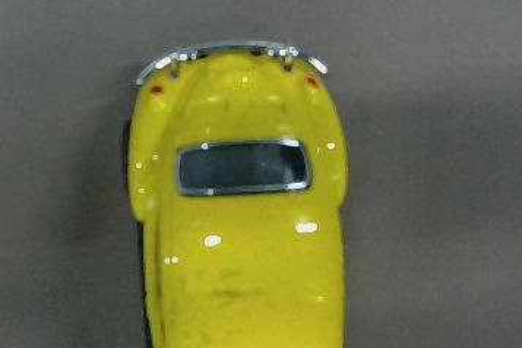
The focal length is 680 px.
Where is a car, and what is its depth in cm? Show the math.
Position in the image: (234, 151)
Edge pixels: (142, 267), (342, 263)
Size in the image = √((342 − 142)² + (267 − 263)²) = 200 px
True size ≈ 4.1 cm
Distance from the camera = focal length × true size ÷ size in the image = 680 × 4.1 ÷ 200 = 13.9 cm
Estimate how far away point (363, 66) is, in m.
0.161
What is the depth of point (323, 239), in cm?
13.5
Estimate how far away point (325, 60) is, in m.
0.161
